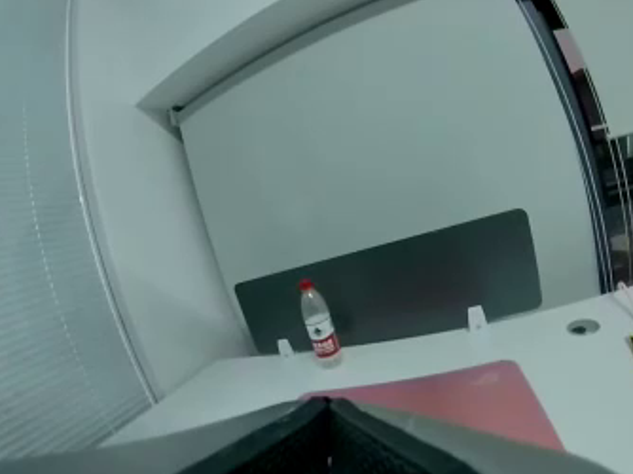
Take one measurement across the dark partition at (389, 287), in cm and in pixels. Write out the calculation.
Physical size ≈ 24.7 cm
Edges: (378, 244), (403, 336)
Apparent size = √((403 - 378)² + (336 - 244)²) = 95 px
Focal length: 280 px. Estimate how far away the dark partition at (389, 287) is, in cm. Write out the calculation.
Depth = focal length · physical size / apparent size = 280 · 24.7 / 95 = 72.8 cm
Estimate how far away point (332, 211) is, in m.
0.914
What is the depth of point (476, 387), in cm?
43.2
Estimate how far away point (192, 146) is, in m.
1.065
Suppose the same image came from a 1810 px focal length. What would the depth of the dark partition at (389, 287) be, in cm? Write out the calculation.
Depth = focal length · physical size / apparent size = 1810 · 24.7 / 95 = 470.6 cm
